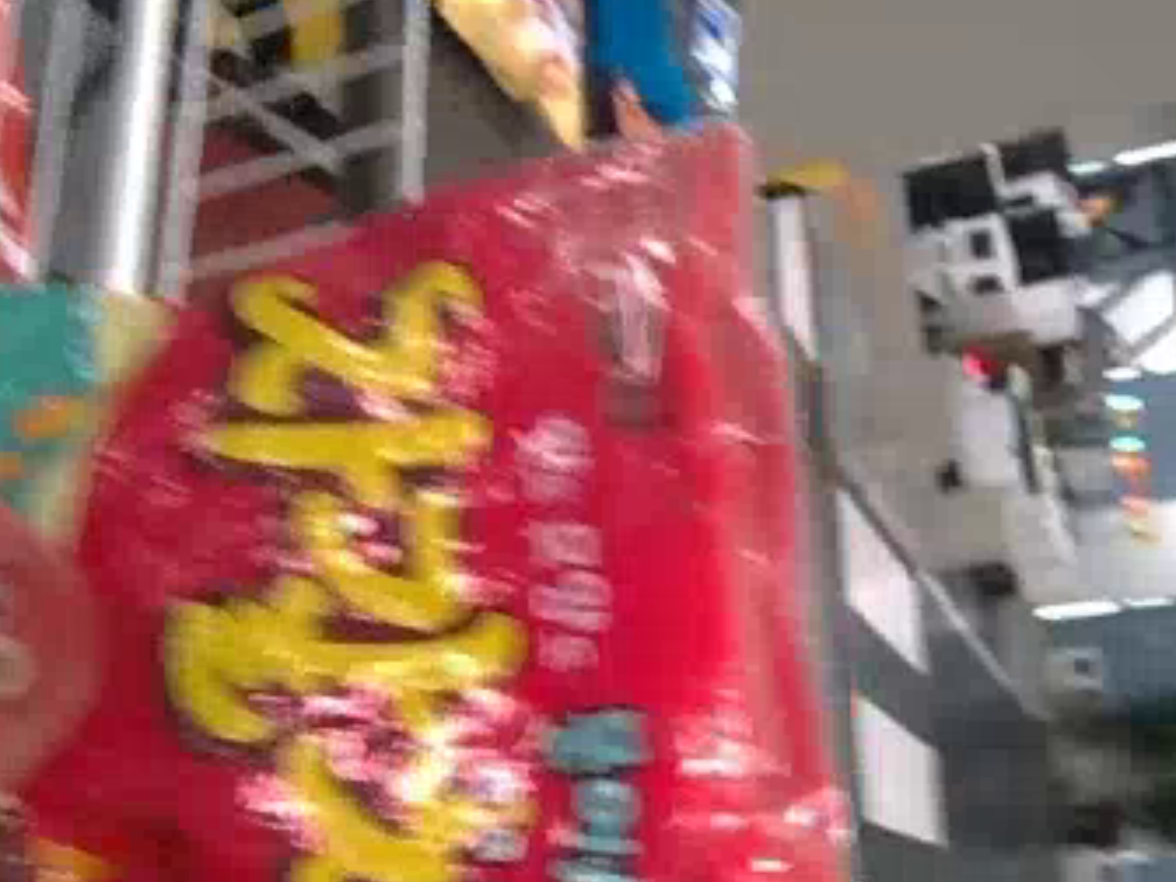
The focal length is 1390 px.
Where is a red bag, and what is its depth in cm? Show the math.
Location: (446, 757)
Endpoints: (100, 698), (808, 606)
Span in pixels = sqrt((808 - 100)^2 + (698 - 606)^2) = 714 px
Physical span: about 12.0 cm
Depth = focal length * physical span / span in pixels = 1390 * 12.0 / 714 = 23.4 cm
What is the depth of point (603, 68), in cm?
136.7
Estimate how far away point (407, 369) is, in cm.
23.2
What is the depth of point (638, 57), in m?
1.39
